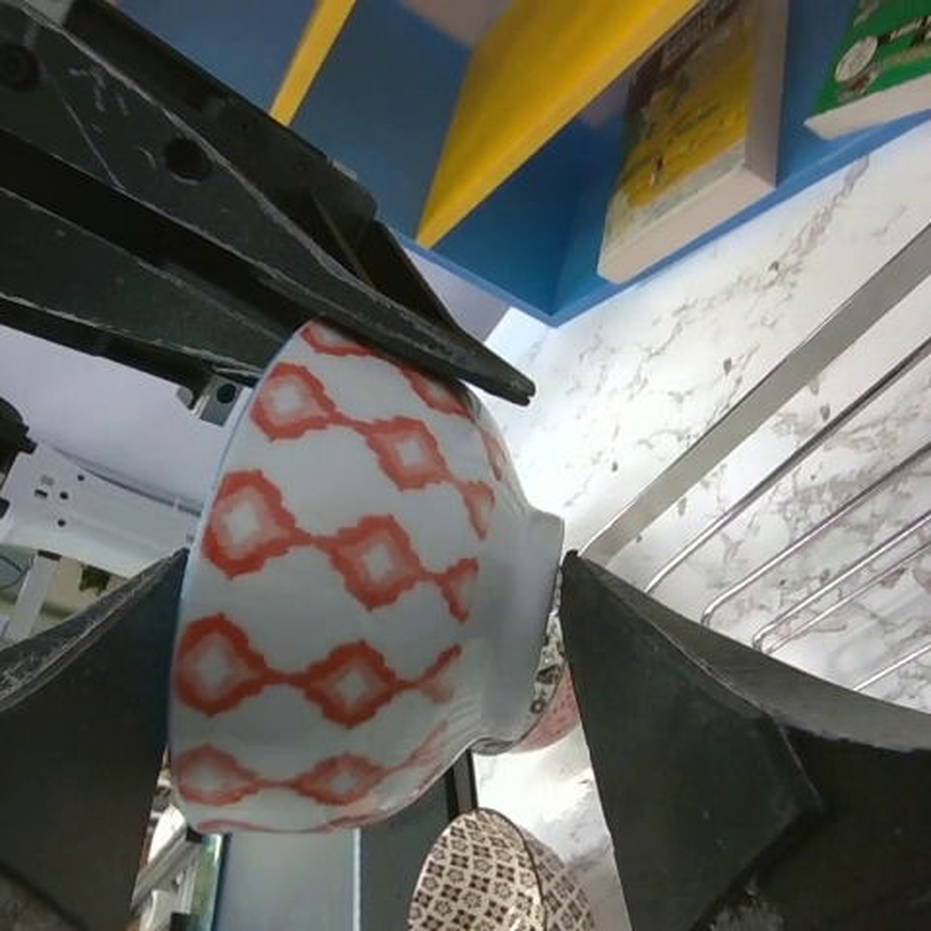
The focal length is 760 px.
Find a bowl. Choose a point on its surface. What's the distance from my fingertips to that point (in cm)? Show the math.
Where the fingertips would meet: pixel (374, 573), depth ≈ 14.9 cm
Bowl: pixel (369, 590), depth ≈ 12.4 cm
Forward = object depth - fingertip depth = 12.4 - 14.9 = -2.5 cm
Right of the fingertips ≈ -0.1 cm
Down from the fingertips ≈ -0.1 cm
Distance = sqrt(forward^2 + right^2 + down^2) = sqrt((-2.5)^2 + (-0.1)^2 + (-0.1)^2) = 2.5 cm
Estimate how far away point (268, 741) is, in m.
0.125
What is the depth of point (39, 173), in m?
0.148
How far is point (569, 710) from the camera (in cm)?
39.3
